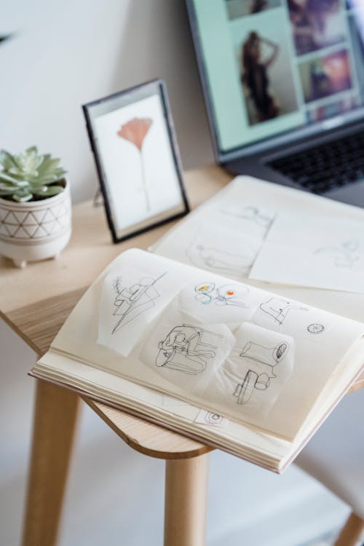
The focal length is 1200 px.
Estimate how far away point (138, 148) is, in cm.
139.2
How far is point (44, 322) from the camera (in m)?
1.280
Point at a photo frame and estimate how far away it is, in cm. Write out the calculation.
Pixel: (136, 159)
Edge pixels: (129, 89), (145, 231)
Span in pixels = √((145 - 129)² + (231 - 89)²) = 143 px
Actual span ≈ 16.5 cm
Distance = focal length × actual span / span in pixels = 1200 × 16.5 / 143 = 138.5 cm
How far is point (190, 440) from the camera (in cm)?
112.7
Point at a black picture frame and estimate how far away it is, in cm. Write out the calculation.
Pixel: (100, 160)
Edge pixels: (127, 89), (143, 231)
Span in pixels = √((143 - 127)² + (231 - 89)²) = 143 px
Actual span ≈ 16.5 cm
Distance = focal length × actual span / span in pixels = 1200 × 16.5 / 143 = 138.5 cm
